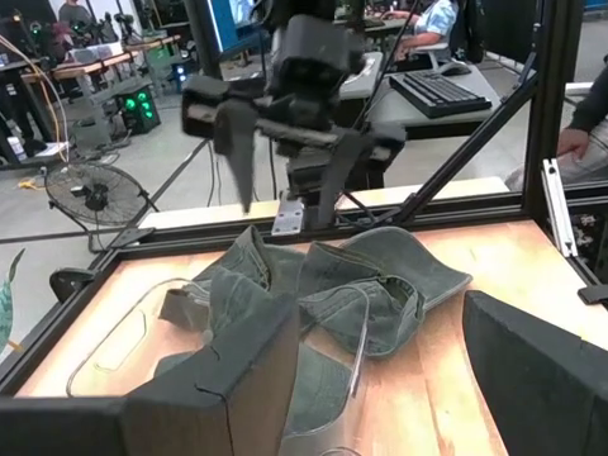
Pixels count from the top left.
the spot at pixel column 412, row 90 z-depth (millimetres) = 1150
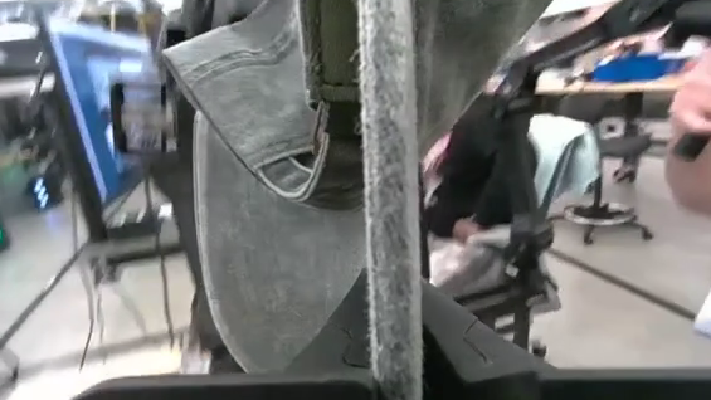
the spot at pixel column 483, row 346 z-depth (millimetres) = 64
